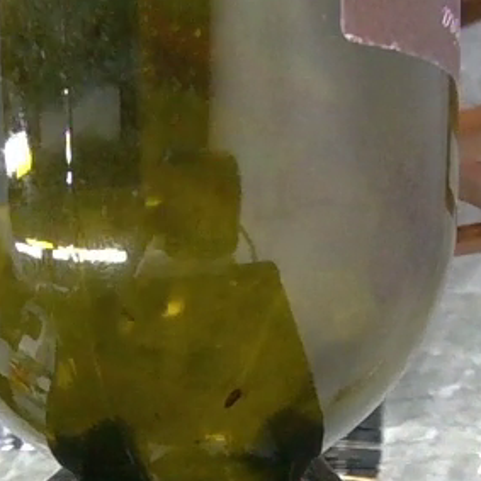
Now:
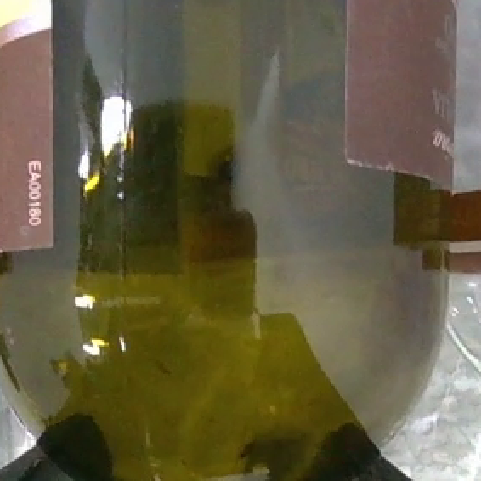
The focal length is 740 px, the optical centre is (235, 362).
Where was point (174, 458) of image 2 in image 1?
moved
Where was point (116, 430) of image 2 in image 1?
moved
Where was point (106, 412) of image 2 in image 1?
moved
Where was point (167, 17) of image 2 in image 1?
out of view
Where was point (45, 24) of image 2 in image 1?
out of view
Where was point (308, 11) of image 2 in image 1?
out of view
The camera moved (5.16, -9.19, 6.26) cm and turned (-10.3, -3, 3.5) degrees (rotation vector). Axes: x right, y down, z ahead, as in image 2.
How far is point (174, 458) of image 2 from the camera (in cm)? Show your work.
Match in image 1: it moved, so can't triangulate
Estimated depth: about 10.2 cm
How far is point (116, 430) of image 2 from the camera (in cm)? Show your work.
Match in image 1: it moved, so can't triangulate
Estimated depth: about 10.3 cm
